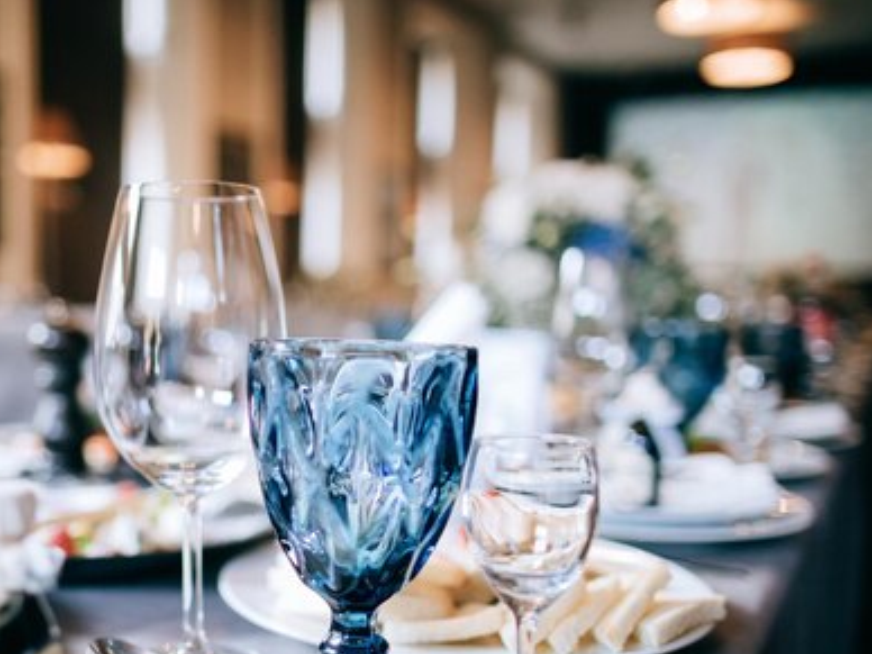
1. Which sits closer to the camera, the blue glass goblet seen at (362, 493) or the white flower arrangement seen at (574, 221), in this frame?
blue glass goblet
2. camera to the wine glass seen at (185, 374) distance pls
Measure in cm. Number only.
68.1
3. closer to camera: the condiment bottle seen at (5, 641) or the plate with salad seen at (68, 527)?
condiment bottle
